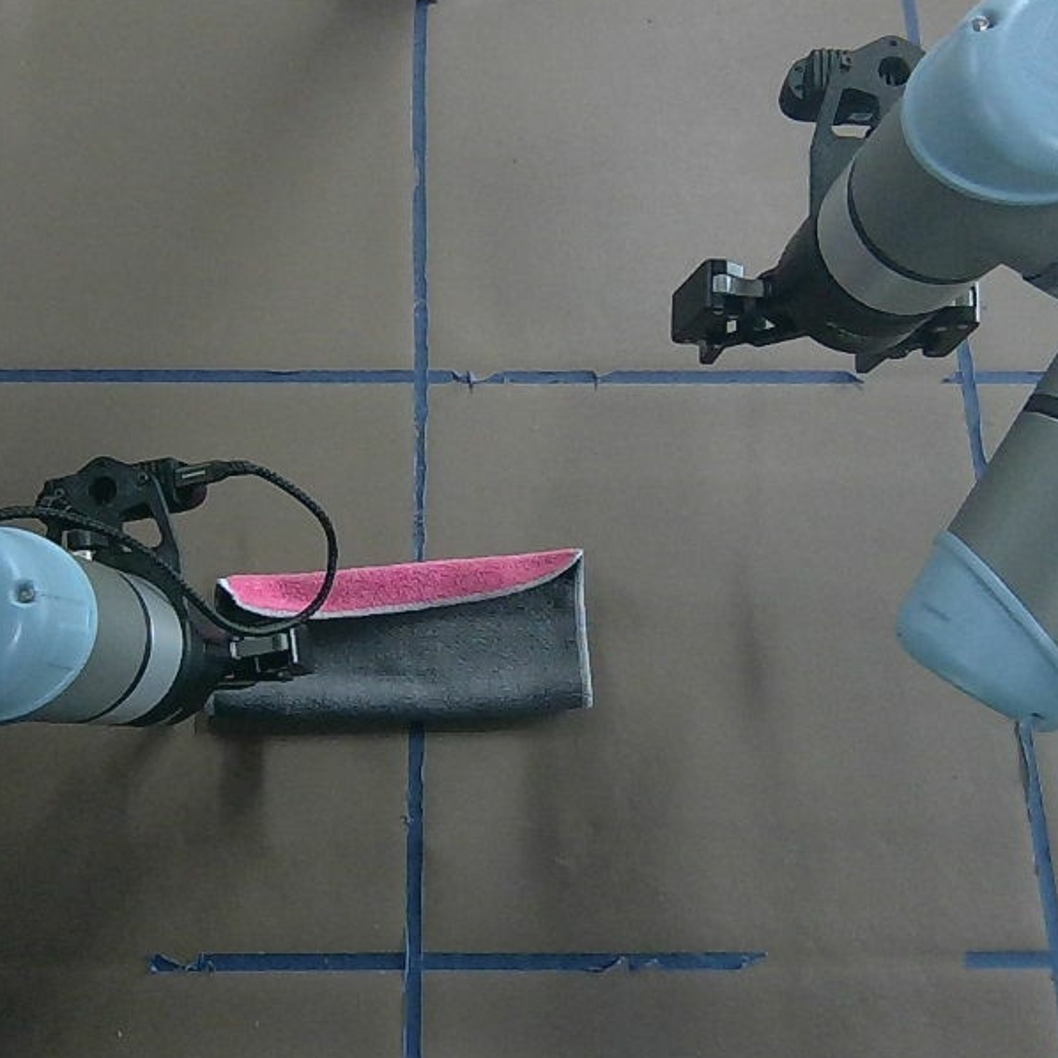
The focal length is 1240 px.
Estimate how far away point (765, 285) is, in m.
0.629
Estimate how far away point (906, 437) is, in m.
0.886
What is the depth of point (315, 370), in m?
0.898
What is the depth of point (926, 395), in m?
0.894
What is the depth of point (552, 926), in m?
0.762
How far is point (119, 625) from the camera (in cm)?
53.2
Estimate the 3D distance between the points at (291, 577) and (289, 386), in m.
0.153
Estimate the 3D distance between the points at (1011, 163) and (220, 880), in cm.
59.5
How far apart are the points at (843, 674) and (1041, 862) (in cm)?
16.5
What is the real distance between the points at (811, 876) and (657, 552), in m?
0.231
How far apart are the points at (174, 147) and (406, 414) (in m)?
0.297
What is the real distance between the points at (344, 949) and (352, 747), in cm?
12.3
